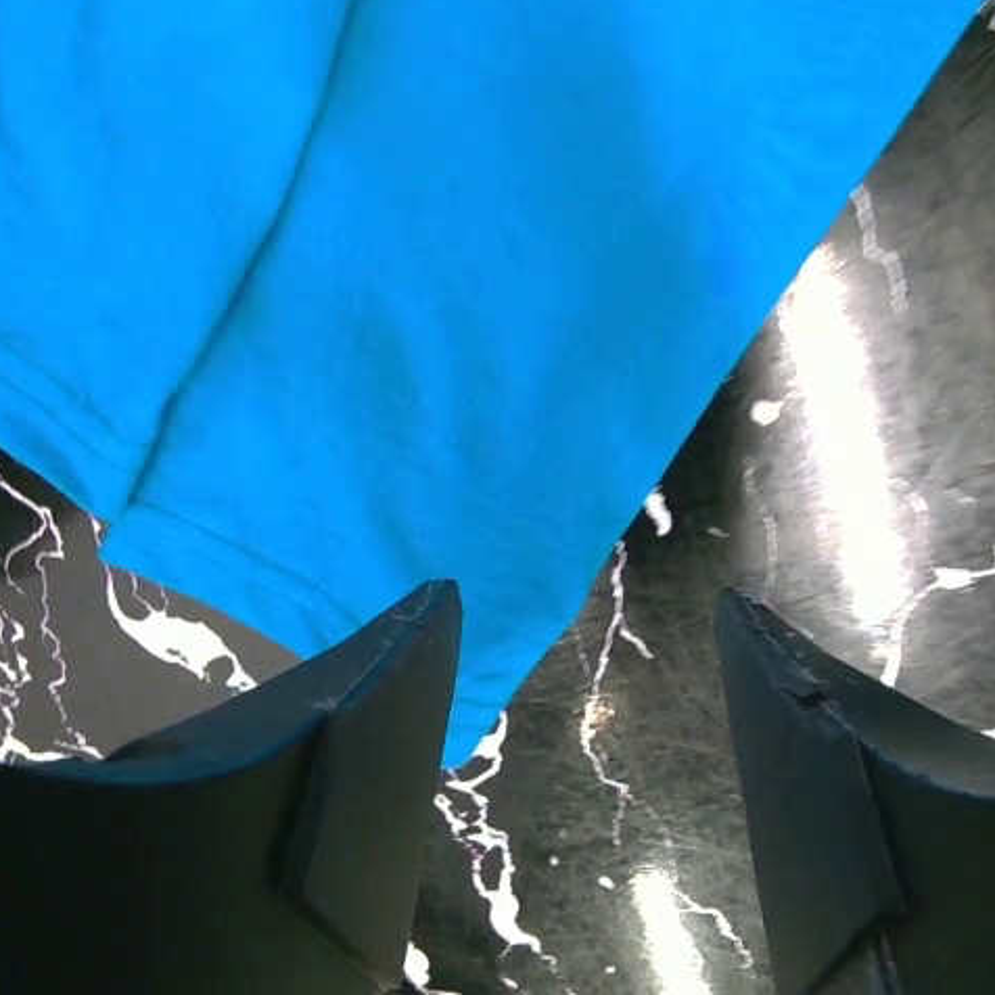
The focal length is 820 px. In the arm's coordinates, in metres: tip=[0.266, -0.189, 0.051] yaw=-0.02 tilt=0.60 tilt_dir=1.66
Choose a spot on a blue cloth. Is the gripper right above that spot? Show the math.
Blue cloth: at (356, 293)
Spot straight below the gripper: (601, 548)
Gap right in the picture: about -0.052 m
Gap up in the picture: about 0.054 m
Picture right, in the arm's axes = (cos(yaw), sin(yaw)) = (cos(-0.02), sin(-0.02)) = (1.000, -0.020)
Picture up, in the arm's axes = (-sin(yaw), cos(yaw)) = (0.020, 1.000)
Move = gap right * picture right + gap up * picture up = -0.052 * (1.000, -0.020) + 0.054 * (0.020, 1.000) = (-0.051, 0.055) m
Target = tip + move = (0.266, -0.189) + (-0.051, 0.055) = (0.215, -0.134) m
Distance to move = sqrt((-0.051)^2 + 0.055^2) = 0.075 m
Lined up (within 0.02 m)? 0.075 >= 0.02, so no
